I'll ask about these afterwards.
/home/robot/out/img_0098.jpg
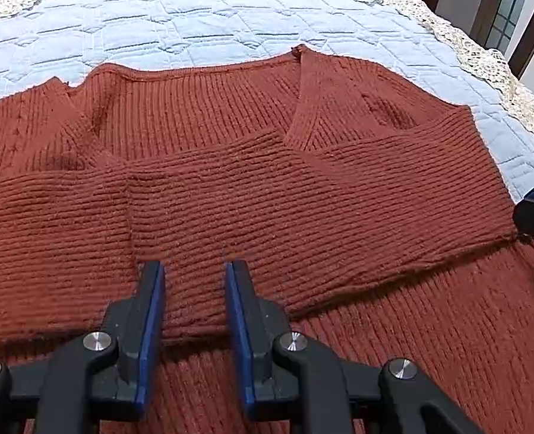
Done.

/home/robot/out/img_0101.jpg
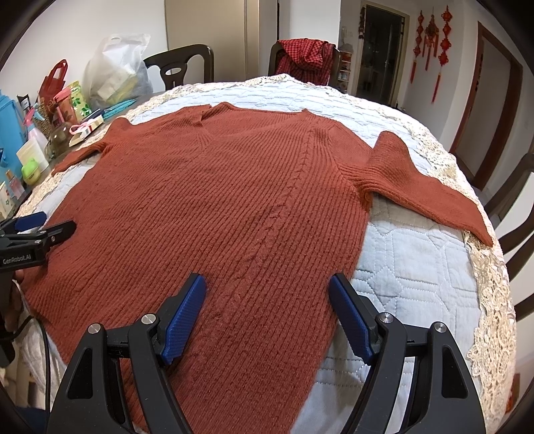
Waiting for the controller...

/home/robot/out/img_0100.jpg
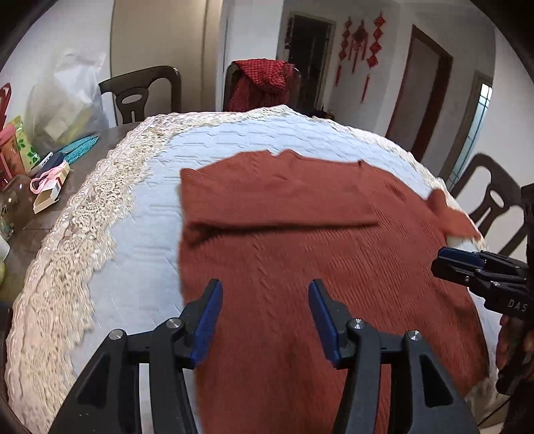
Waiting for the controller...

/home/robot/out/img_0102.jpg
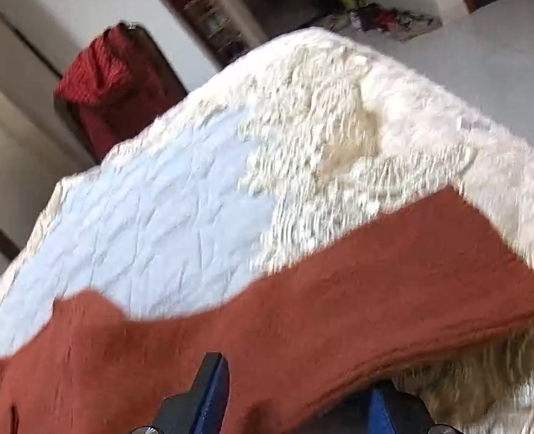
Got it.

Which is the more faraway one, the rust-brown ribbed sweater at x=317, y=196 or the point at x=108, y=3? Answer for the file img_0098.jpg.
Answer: The point at x=108, y=3
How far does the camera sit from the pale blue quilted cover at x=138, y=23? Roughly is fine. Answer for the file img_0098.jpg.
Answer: 27 centimetres
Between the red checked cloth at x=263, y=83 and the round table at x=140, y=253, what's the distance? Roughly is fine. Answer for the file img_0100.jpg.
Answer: 96 centimetres
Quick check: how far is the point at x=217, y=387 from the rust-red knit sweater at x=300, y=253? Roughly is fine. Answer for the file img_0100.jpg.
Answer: 13 centimetres
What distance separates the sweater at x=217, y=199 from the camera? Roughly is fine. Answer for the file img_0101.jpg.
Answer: 16 centimetres
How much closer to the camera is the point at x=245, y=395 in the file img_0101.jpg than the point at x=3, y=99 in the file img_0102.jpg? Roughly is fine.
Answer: 80 centimetres
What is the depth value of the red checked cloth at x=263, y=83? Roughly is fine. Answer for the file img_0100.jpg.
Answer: 80 centimetres
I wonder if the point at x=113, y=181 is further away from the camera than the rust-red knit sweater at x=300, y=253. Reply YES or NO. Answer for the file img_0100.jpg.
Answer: YES
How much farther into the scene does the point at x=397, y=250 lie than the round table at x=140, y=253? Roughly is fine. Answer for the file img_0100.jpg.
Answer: 3 centimetres
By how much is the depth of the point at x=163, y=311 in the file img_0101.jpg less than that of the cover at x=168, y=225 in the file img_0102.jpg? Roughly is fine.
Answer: 19 centimetres
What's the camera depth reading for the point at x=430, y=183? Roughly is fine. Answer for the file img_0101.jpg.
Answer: 18 centimetres
